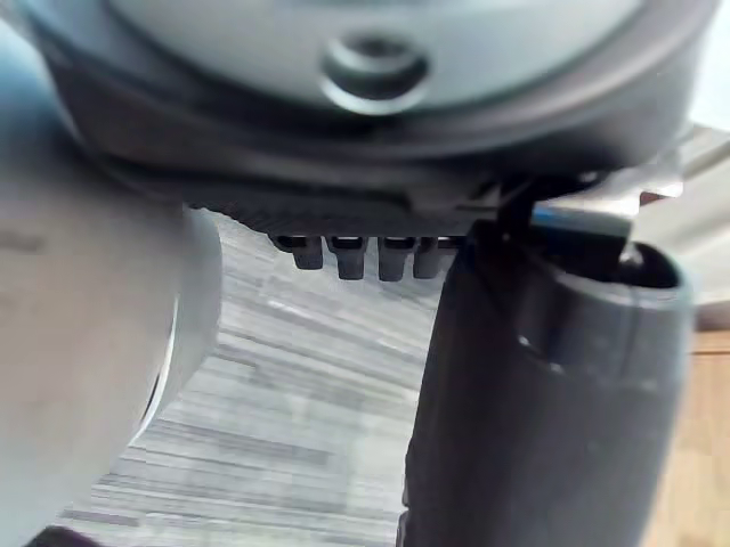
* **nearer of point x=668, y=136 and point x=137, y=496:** Point x=668, y=136
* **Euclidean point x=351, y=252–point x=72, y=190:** 7.3 cm
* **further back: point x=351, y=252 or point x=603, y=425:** Point x=351, y=252
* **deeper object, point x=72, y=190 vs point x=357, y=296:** Point x=357, y=296
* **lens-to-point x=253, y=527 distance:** 58.9 cm
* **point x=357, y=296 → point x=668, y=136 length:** 66.2 cm
